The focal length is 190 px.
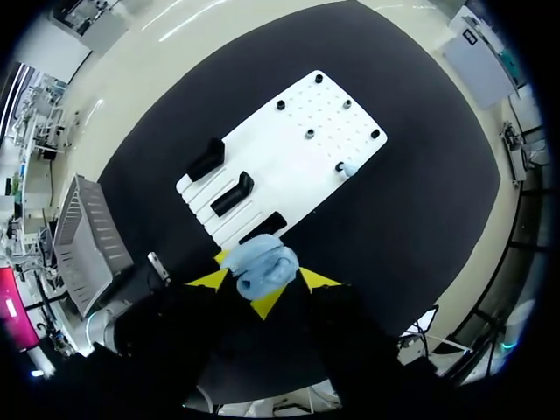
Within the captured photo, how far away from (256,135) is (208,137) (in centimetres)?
7.7

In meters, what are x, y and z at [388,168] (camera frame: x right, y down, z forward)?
(0.179, -0.054, 0.232)

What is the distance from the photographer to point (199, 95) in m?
0.263

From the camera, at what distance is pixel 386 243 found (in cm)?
23.3

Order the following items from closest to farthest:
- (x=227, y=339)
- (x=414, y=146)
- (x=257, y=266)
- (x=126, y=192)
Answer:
(x=257, y=266)
(x=414, y=146)
(x=227, y=339)
(x=126, y=192)

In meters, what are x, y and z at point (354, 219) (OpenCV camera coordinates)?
(0.118, 0.021, 0.239)

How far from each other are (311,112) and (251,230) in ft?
0.617

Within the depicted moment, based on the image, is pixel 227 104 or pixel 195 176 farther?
pixel 227 104

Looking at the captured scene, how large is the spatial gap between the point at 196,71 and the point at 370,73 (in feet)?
1.060

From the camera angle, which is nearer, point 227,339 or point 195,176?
point 195,176

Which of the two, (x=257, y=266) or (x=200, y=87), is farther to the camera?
(x=200, y=87)

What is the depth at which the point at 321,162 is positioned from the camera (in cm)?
23.9

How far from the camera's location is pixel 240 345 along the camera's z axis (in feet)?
0.843

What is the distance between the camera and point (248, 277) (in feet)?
0.390

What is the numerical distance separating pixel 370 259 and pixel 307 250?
9.9cm

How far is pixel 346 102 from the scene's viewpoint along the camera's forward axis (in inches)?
8.97

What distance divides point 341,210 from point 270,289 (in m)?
0.167

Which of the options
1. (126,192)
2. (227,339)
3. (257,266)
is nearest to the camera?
(257,266)

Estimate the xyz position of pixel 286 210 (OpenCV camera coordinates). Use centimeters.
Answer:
(2.2, 0.8, 24.4)

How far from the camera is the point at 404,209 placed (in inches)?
9.05

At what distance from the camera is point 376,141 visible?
0.230m

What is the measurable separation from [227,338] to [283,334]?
0.100 metres

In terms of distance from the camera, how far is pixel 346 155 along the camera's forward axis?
0.235 metres
